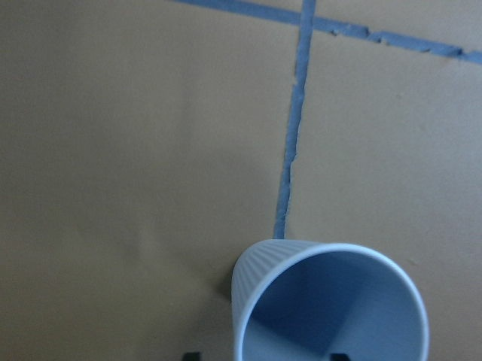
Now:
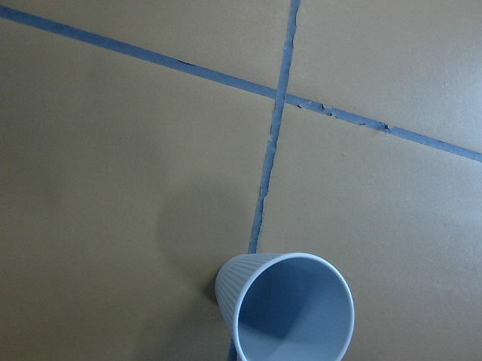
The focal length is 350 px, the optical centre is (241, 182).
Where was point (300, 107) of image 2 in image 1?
[335, 34]
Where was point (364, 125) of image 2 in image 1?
[429, 51]
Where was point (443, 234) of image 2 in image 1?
out of view
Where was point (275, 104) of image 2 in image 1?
[299, 33]
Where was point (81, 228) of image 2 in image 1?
[54, 218]
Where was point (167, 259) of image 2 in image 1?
[167, 250]
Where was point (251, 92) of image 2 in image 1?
[265, 20]
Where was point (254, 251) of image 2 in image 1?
[281, 235]
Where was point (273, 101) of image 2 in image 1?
[296, 29]
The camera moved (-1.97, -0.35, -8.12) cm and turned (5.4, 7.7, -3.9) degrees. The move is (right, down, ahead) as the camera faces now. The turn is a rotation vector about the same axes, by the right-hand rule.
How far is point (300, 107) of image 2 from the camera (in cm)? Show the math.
Match in image 1: (335, 34)
Lens distortion: small
With the camera's turn undone = (335, 34) rotated by (-5.4, -7.7, 3.9) degrees = (292, 80)
Parallax in y = 80 - 107 = -27 px
Pixels from centre = 80 - 182 = -102 px
Depth = (focal length · move down - pixels from centre · move ahead) / parallax = (350 · (-0.35) - (-102) · (-8.12)) / (-27) = (-122.5 - 828.24) / (-27) = -950.74 / (-27) = 35.2 cm
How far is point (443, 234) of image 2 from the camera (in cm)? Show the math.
Match in image 1: out of view, so can't triangulate
Depth ≈ 39.3 cm
